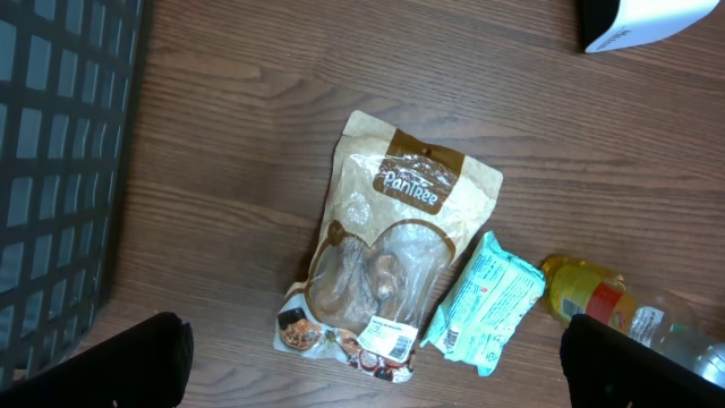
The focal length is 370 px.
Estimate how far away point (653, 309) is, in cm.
24.6
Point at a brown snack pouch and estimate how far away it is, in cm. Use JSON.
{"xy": [414, 193], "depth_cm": 33.6}
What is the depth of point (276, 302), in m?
0.355
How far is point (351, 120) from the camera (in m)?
0.339
